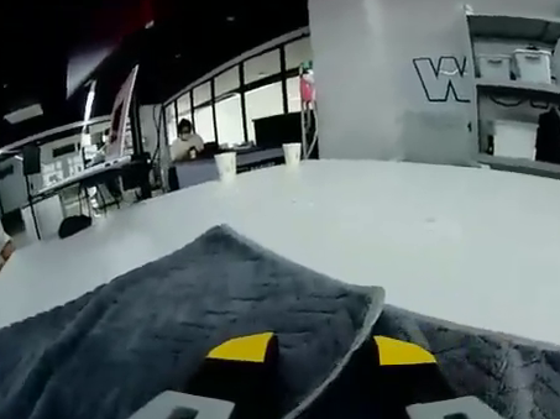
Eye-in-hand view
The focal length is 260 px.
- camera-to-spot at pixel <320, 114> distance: 2.62 metres
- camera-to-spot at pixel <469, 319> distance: 0.13 metres
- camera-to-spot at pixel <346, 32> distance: 2.17 metres
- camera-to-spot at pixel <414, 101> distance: 2.11 metres
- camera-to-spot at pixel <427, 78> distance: 1.96 metres
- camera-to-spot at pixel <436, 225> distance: 0.28 metres
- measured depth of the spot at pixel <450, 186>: 0.48 metres
